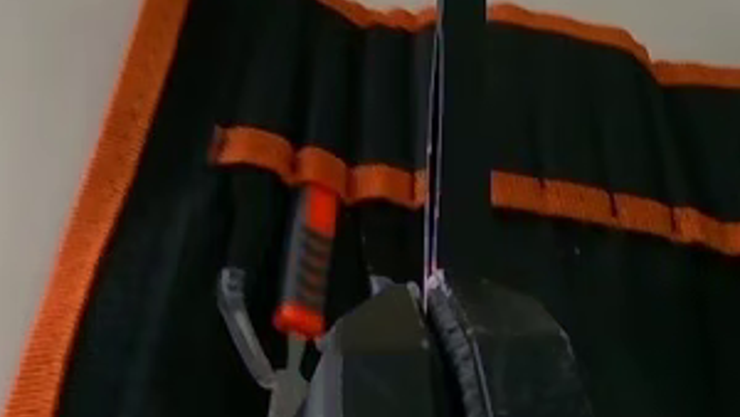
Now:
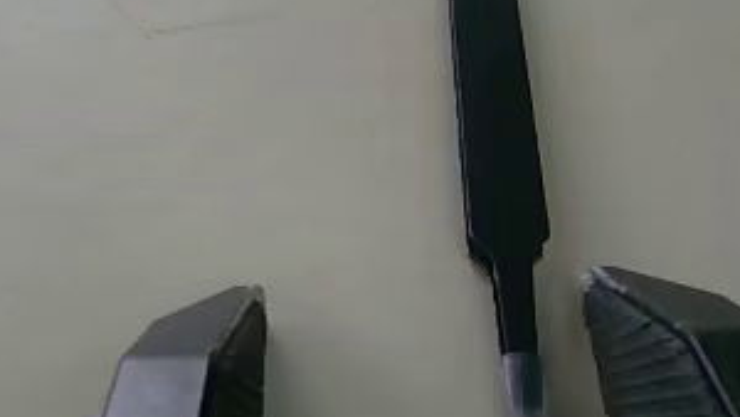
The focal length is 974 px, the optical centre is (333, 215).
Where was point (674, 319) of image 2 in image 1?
on the gripper
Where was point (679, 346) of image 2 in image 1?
on the gripper
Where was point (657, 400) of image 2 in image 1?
on the gripper
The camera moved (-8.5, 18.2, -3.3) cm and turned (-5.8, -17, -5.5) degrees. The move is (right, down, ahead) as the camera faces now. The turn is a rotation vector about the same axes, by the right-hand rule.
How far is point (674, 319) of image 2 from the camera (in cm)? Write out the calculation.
Same point in image 1: it moves with the camera, so can't triangulate
Depth ≈ 7.9 cm
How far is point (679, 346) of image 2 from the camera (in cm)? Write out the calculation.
Same point in image 1: it moves with the camera, so can't triangulate
Depth ≈ 7.6 cm
